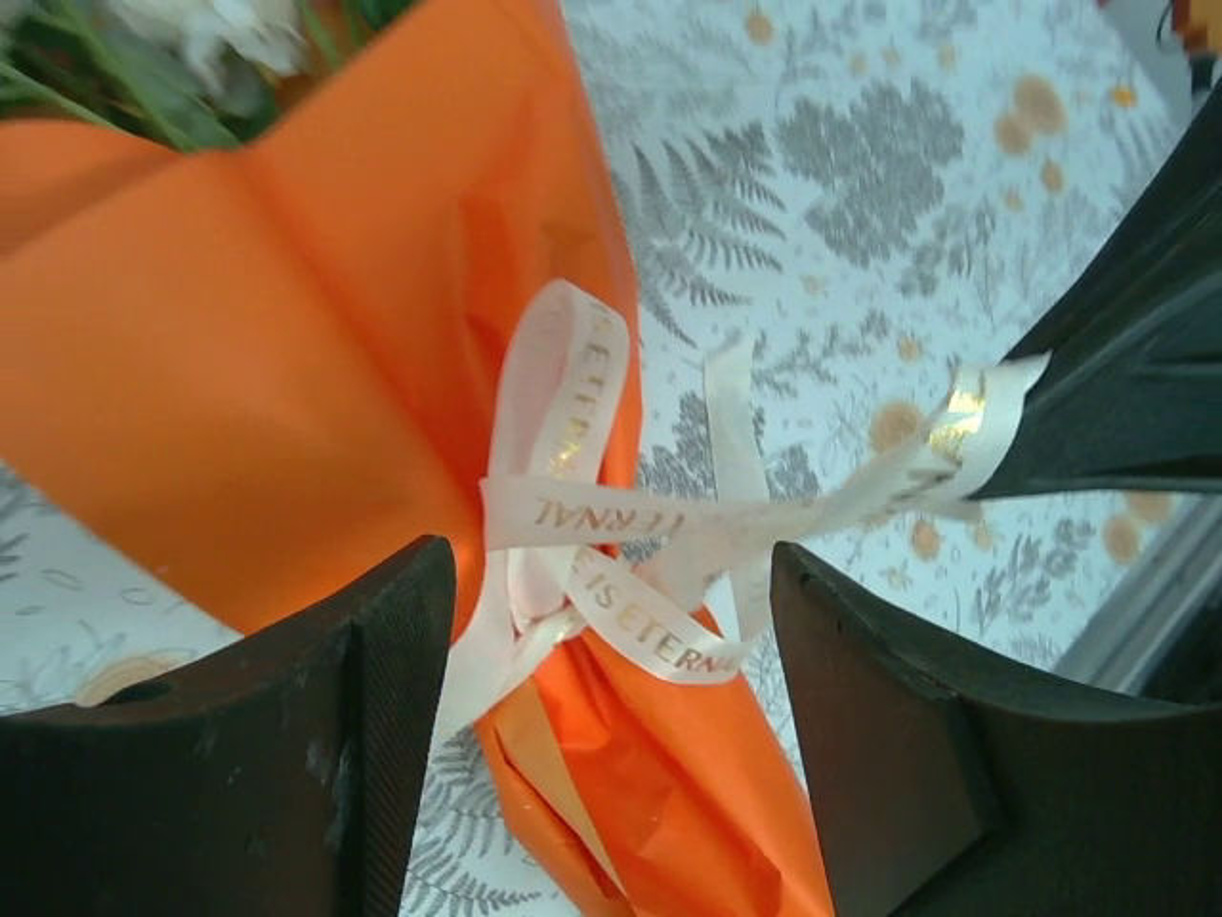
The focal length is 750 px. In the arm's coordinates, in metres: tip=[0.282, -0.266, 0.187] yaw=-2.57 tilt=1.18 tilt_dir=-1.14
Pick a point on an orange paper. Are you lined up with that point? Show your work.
Orange paper: pixel (256, 339)
Going straight down, the gripper lands at: (504, 607)
Offset right in the picture: about -0.082 m
Offset up in the picture: about 0.068 m
Picture right, in the arm's axes = (cos(yaw), sin(yaw)) = (cos(-2.57), sin(-2.57)) = (-0.841, -0.541)
Picture up, in the arm's axes = (-sin(yaw), cos(yaw)) = (0.541, -0.841)
Move = offset right * picture right + offset up * picture up = -0.082 * (-0.841, -0.541) + 0.068 * (0.541, -0.841) = (0.106, -0.013) m
Target = tip + move = (0.282, -0.266) + (0.106, -0.013) = (0.388, -0.279) m
Distance to move = sqrt(0.106^2 + (-0.013)^2) = 0.107 m
Lined up (within 0.02 m)? 0.107 >= 0.02, so no
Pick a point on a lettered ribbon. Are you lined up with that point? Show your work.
Lettered ribbon: pixel (554, 587)
Going straight down, the gripper lands at: (504, 607)
Offset right in the picture: about 0.016 m
Offset up in the picture: about 0.006 m
Picture right, in the arm's axes = (cos(yaw), sin(yaw)) = (cos(-2.57), sin(-2.57)) = (-0.841, -0.541)
Picture up, in the arm's axes = (-sin(yaw), cos(yaw)) = (0.541, -0.841)
Move = offset right * picture right + offset up * picture up = 0.016 * (-0.841, -0.541) + 0.006 * (0.541, -0.841) = (-0.010, -0.014) m
Target = tip + move = (0.282, -0.266) + (-0.010, -0.014) = (0.272, -0.280) m
Distance to move = sqrt((-0.010)^2 + (-0.014)^2) = 0.017 m
Lined up (within 0.02 m)? 0.017 < 0.02, so yes
